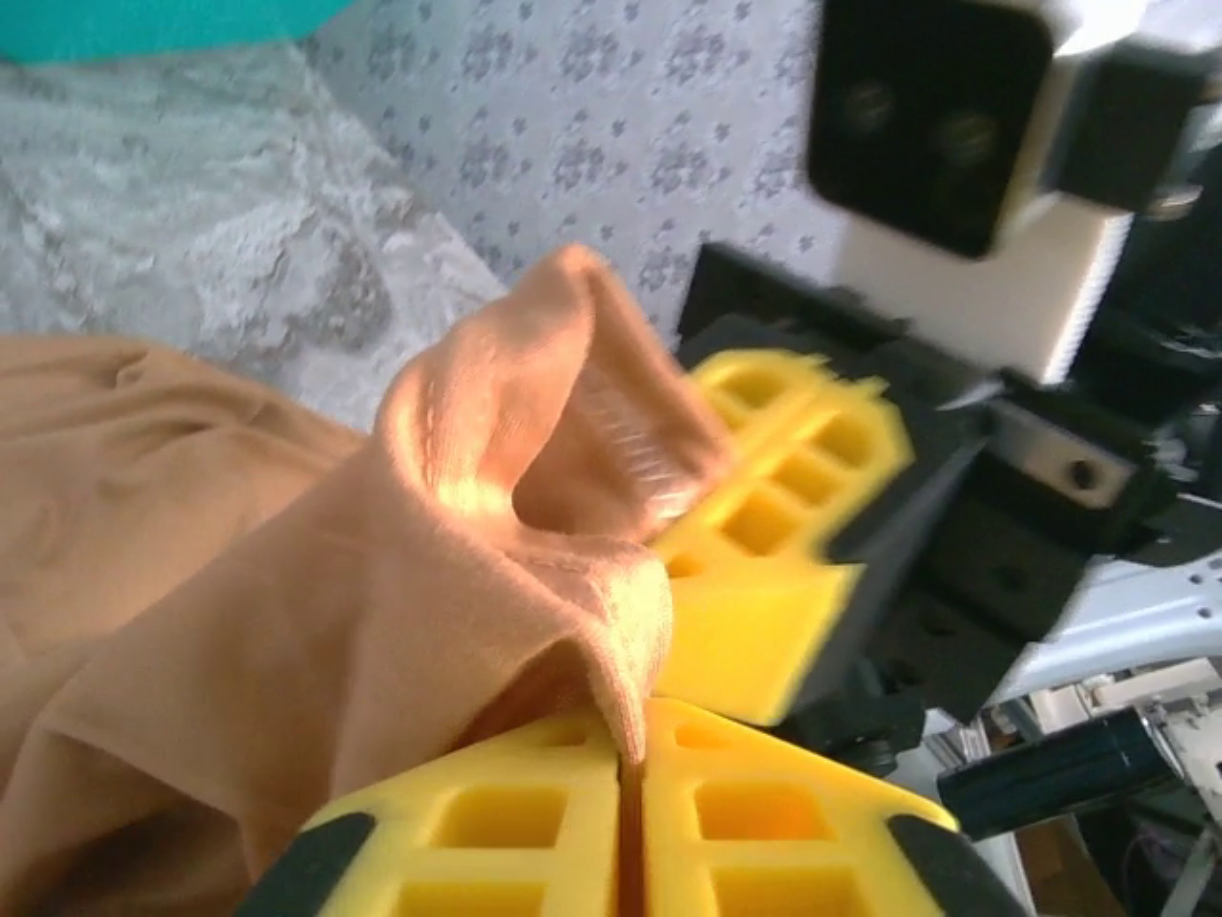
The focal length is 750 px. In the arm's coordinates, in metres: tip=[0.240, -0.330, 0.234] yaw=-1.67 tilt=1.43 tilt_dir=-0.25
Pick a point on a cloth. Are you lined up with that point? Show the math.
Cloth: pixel (478, 554)
Spot straight below the gripper: below the picture
Error right in the picture ≈ -0.031 m
Error up in the picture ≈ 0.006 m
Picture right, in the arm's axes = (cos(yaw), sin(yaw)) = (cos(-1.67), sin(-1.67)) = (-0.099, -0.995)
Picture up, in the arm's axes = (-sin(yaw), cos(yaw)) = (0.995, -0.099)
Move = error right × picture right + error up × picture up = -0.031 × (-0.099, -0.995) + 0.006 × (0.995, -0.099) = (0.009, 0.030) m
New position = tip + move = (0.240, -0.330) + (0.009, 0.030) = (0.249, -0.300) m
Distance to move = √(0.009² + 0.030²) = 0.031 m
Lined up (within 0.02 m)? 0.031 ≥ 0.02, so no
